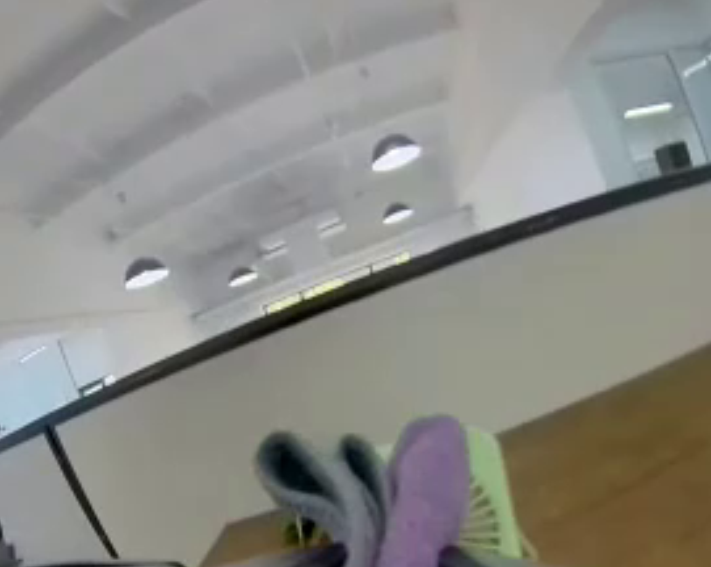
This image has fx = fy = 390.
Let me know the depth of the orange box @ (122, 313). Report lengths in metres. I don't see any orange box in this image.
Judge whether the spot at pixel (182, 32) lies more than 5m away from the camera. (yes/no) No
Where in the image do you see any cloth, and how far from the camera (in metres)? (405, 560), 0.08m
